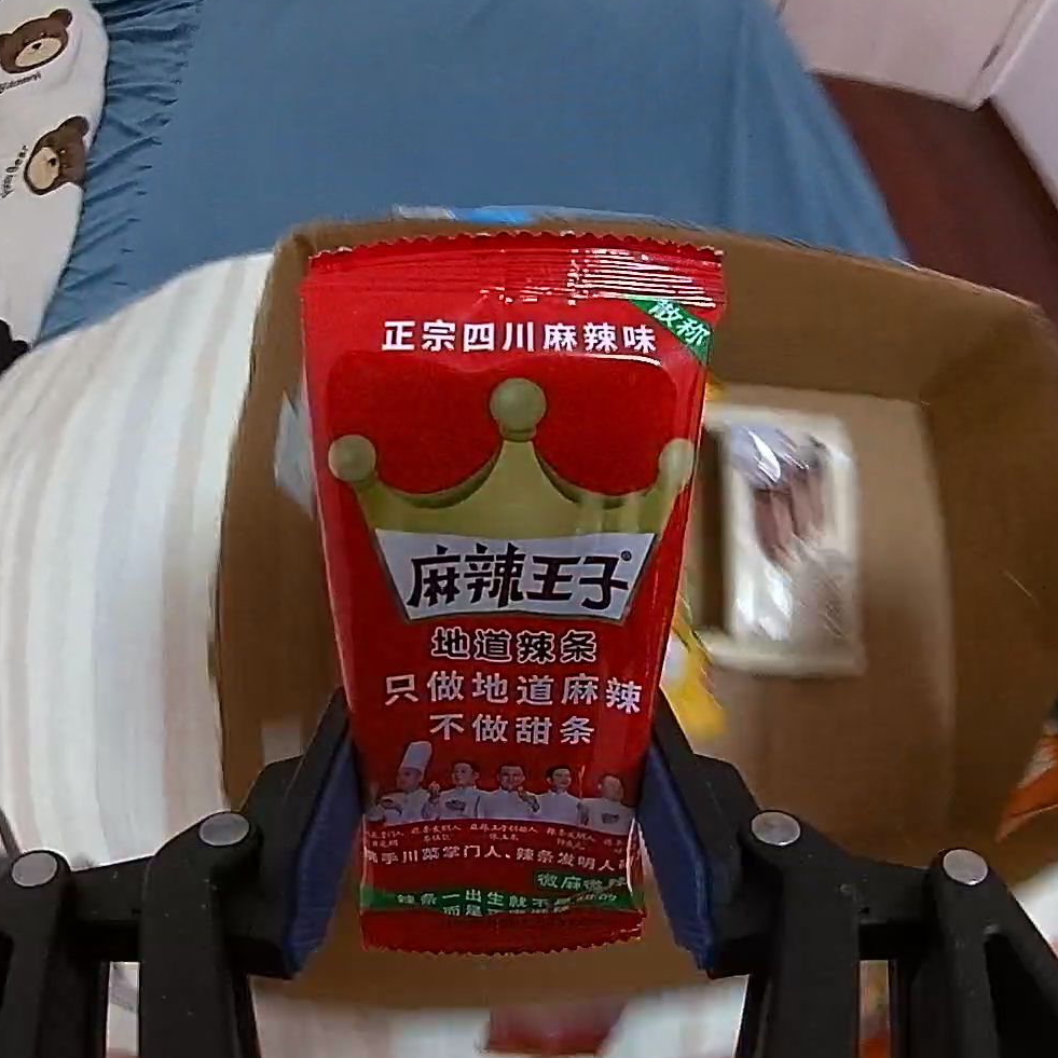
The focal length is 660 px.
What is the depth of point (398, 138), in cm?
74.5
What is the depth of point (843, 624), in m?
0.242
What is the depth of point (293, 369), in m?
0.214
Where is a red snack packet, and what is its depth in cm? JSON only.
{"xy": [504, 392], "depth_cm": 7.9}
